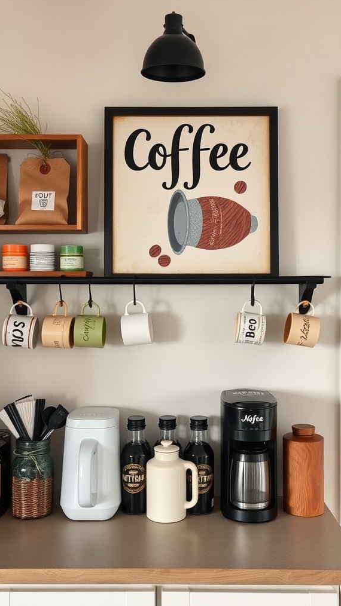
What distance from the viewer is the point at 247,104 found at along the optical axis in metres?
1.74

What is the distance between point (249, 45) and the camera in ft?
5.69

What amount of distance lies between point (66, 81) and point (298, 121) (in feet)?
2.45

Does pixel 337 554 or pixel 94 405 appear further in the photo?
pixel 94 405

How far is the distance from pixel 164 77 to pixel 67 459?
3.56ft

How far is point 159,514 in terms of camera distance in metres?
1.54

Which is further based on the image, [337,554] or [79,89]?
[79,89]

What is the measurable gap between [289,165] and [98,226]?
640 millimetres

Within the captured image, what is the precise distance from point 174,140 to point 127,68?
281 mm

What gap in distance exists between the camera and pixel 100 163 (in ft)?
5.74

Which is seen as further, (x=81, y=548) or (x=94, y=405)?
(x=94, y=405)

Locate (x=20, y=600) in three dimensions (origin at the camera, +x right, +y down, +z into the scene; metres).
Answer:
(-0.36, 0.71, 1.31)

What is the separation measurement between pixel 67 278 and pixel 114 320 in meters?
0.22

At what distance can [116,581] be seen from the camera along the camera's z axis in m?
1.28

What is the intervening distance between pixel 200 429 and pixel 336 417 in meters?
0.47

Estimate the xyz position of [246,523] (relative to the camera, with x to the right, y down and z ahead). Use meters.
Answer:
(0.21, 0.61, 1.53)

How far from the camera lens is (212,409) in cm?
177

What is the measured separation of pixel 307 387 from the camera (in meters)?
1.76

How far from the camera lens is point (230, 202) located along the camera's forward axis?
1.72 m

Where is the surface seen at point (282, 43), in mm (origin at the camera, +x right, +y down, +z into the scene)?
(355, -822, 1733)

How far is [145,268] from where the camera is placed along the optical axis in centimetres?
172
